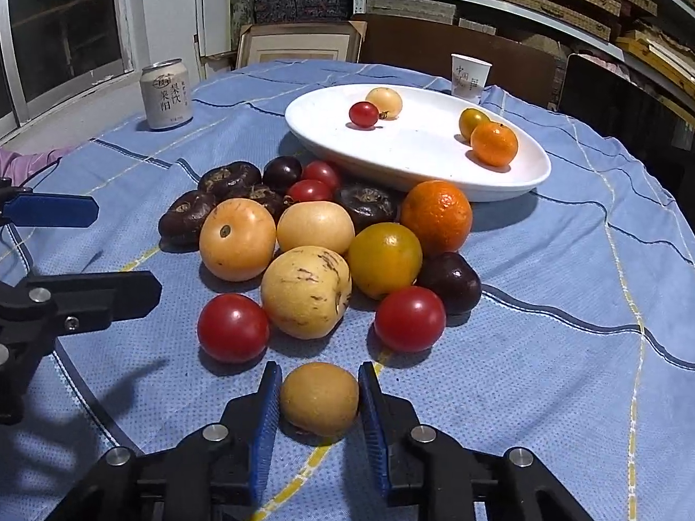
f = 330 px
Give the depth of the small tan round fruit relative to the camera.

roughly 10.7 cm

How wide must the gripper open to fit around the small tan round fruit?

roughly 2.9 cm

